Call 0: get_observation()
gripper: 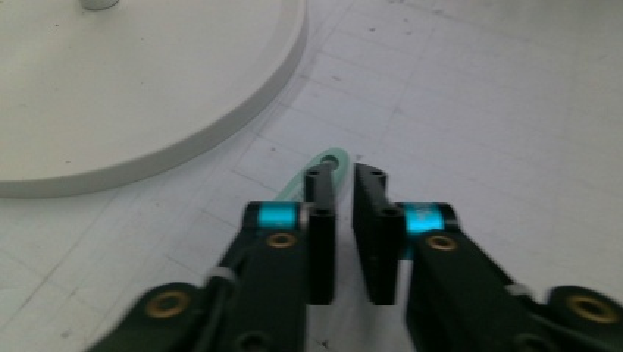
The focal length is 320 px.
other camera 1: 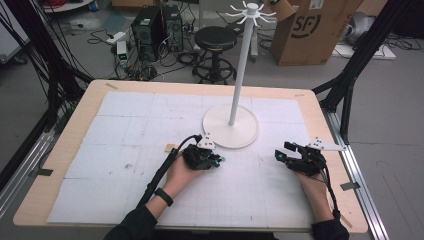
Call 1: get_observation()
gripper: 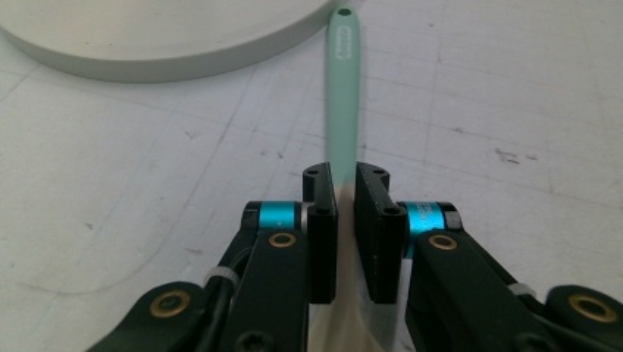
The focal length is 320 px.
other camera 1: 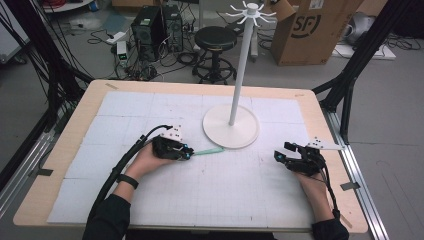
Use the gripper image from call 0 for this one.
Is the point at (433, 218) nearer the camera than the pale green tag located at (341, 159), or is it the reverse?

the point at (433, 218)

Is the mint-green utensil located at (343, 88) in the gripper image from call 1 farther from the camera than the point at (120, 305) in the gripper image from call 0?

yes

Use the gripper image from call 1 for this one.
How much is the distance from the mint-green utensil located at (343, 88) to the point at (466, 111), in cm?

5.4 centimetres

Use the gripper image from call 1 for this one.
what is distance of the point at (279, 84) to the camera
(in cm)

14.3 centimetres

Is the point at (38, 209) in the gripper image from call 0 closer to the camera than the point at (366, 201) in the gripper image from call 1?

no

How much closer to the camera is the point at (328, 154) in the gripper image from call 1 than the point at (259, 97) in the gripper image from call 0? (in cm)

2.0 centimetres

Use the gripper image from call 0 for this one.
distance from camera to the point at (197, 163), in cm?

12.9 centimetres

